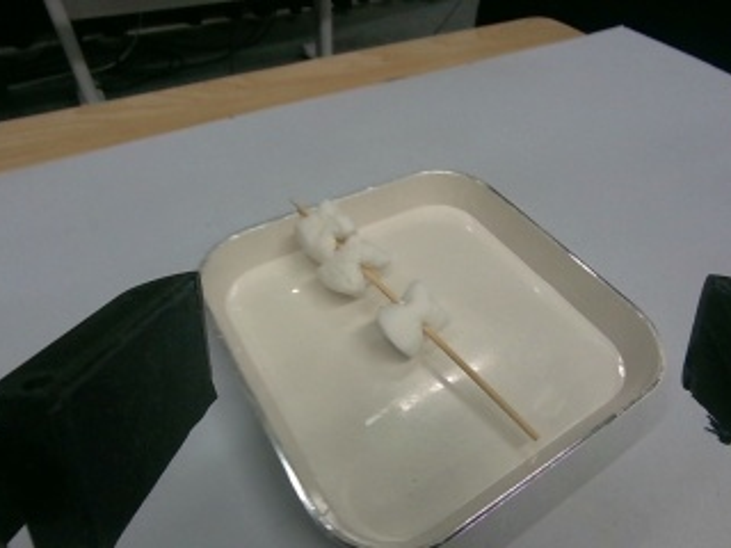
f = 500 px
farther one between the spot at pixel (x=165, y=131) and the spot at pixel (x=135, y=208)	The spot at pixel (x=165, y=131)
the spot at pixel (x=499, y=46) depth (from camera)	457 mm
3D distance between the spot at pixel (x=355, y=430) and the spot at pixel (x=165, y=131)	266 mm
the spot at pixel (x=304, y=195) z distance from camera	274 mm
